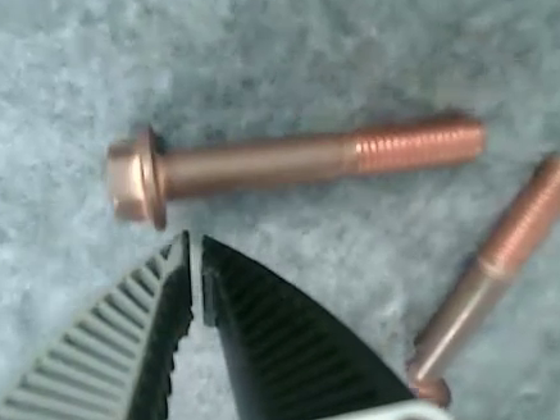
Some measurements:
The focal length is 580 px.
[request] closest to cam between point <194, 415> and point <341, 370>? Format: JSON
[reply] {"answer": "point <341, 370>"}
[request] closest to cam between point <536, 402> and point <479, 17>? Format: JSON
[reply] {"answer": "point <479, 17>"}
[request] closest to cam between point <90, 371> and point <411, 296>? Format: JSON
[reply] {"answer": "point <90, 371>"}
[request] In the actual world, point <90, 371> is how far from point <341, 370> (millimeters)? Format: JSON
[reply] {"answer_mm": 38}
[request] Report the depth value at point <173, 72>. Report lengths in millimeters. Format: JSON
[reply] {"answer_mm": 106}
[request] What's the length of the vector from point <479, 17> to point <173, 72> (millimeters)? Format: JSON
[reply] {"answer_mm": 56}
